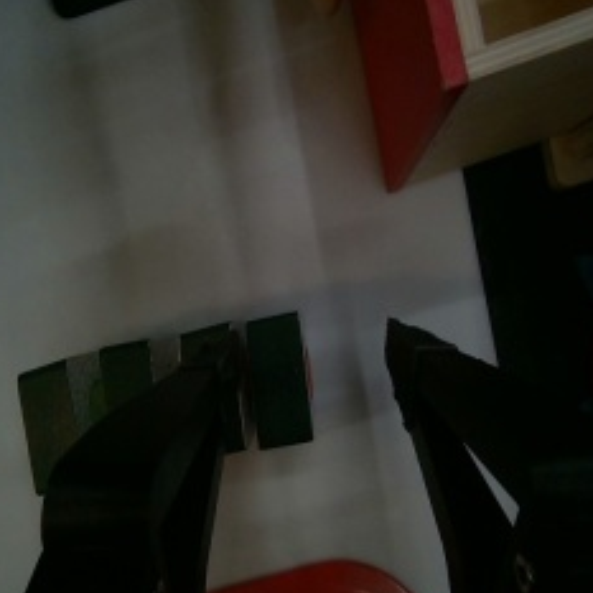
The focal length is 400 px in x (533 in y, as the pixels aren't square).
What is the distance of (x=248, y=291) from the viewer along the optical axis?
6.54 inches

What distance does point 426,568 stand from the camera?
163 mm

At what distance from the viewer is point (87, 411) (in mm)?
142

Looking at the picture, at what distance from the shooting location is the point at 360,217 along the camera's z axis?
0.542ft

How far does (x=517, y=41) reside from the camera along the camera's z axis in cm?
8.6

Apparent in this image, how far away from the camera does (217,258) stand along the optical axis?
0.547ft

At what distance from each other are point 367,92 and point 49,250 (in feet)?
0.472

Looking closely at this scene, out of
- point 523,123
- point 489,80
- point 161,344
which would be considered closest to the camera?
point 489,80

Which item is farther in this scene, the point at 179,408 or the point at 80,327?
the point at 80,327

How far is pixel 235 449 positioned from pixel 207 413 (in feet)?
0.114

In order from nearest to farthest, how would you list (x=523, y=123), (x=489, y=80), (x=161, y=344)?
1. (x=489, y=80)
2. (x=523, y=123)
3. (x=161, y=344)

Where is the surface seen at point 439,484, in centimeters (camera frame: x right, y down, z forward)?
(3.9, 3.9, 10.9)

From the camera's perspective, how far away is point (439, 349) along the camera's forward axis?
0.116 meters

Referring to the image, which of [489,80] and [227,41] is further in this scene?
[227,41]

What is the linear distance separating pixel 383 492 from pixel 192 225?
0.115 m

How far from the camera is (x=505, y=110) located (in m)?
0.113

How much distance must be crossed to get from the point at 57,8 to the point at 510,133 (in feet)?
0.610

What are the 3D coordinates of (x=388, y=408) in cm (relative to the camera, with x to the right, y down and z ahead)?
(3.8, 3.5, 16.4)

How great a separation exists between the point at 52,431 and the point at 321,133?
134 mm

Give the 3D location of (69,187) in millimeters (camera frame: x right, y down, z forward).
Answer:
(-97, -35, 169)

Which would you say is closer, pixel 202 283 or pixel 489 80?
pixel 489 80

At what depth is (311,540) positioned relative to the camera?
0.165 meters

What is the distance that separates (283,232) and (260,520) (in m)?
0.090
